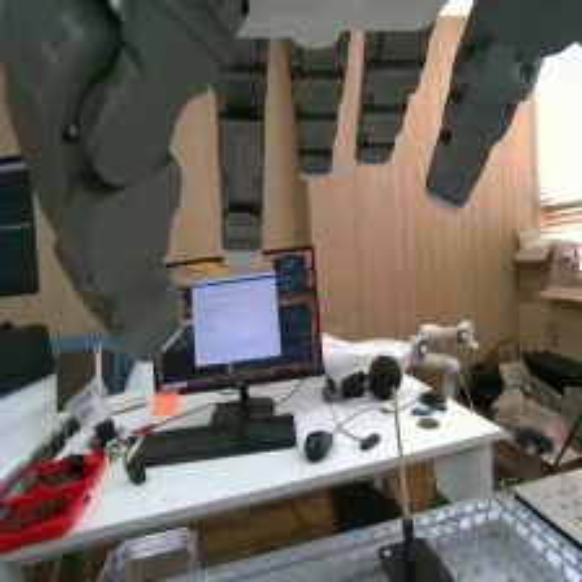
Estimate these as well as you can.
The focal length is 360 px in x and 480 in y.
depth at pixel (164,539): 456 mm.
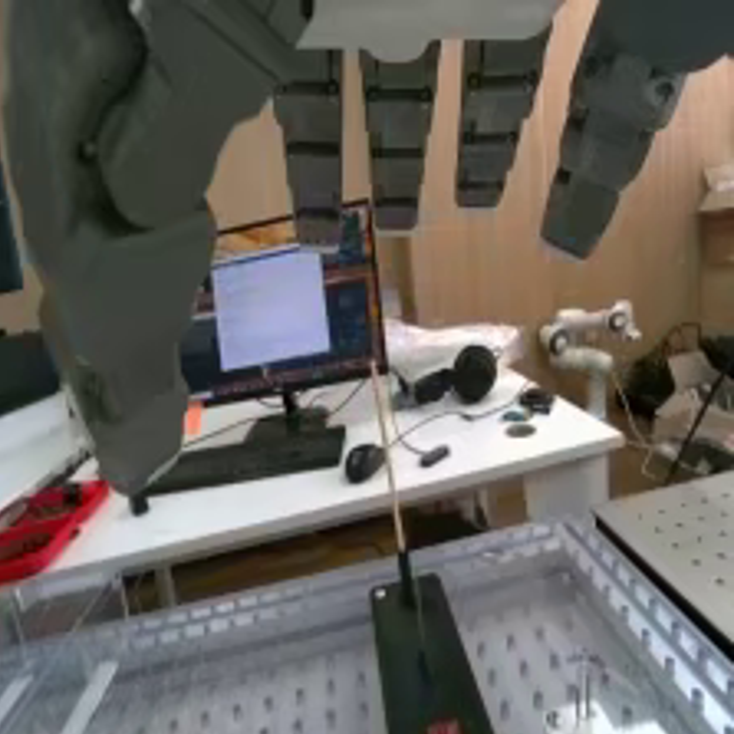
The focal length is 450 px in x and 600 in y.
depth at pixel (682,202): 2839 mm.
